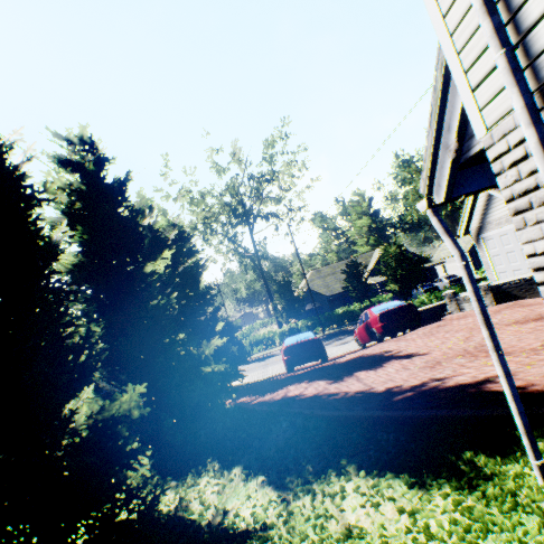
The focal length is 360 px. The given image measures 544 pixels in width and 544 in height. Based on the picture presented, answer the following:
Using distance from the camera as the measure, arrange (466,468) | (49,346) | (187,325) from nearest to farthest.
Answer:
(466,468) < (49,346) < (187,325)

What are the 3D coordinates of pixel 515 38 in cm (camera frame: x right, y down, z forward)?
(159, -153, 252)

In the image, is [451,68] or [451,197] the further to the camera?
[451,197]

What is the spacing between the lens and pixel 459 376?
7430 mm

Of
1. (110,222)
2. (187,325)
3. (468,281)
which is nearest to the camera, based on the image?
(468,281)

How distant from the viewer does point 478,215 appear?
64.9ft

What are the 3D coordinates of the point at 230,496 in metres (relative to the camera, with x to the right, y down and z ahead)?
(-0.77, 4.04, 6.24)

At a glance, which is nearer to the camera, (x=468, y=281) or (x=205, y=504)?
(x=468, y=281)

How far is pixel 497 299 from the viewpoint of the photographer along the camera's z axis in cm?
1388

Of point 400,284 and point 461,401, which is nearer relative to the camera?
point 461,401

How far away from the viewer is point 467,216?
19865 millimetres

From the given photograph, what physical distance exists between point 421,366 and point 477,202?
1404 centimetres

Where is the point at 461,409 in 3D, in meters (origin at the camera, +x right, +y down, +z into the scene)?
(3.07, 2.25, 5.95)

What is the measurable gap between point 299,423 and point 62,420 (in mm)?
4491

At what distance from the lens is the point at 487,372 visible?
286 inches

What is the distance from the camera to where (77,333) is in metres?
6.21

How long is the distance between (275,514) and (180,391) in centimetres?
576

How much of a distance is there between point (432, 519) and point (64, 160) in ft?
41.6

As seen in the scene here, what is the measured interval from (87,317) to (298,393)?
606 cm

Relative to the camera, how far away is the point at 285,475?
6.08m

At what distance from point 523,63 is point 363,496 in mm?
5055

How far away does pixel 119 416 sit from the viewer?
6116 mm

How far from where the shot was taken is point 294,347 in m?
15.4
